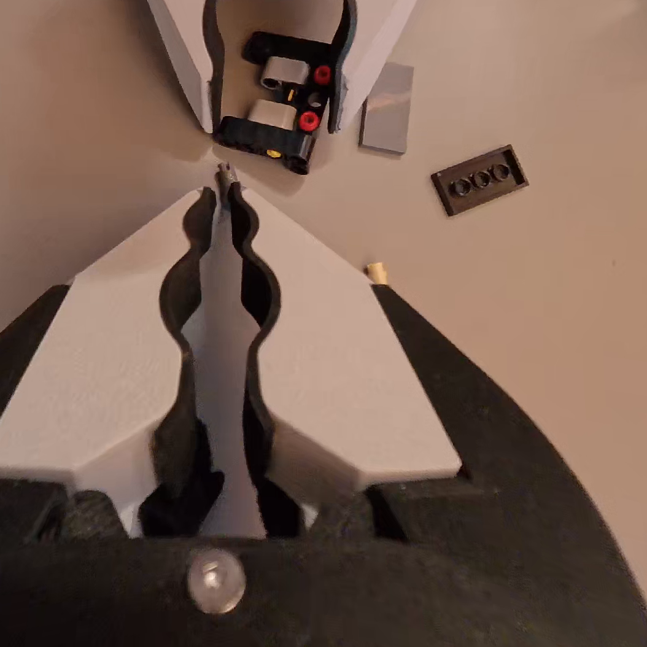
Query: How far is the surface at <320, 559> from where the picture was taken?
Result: 5.7 cm
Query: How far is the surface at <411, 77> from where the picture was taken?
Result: 17.1 cm
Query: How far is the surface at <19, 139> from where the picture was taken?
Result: 13.1 cm
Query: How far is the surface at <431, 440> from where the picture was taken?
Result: 7.5 cm
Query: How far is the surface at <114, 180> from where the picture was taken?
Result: 14.1 cm
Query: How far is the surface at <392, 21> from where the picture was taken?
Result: 12.2 cm
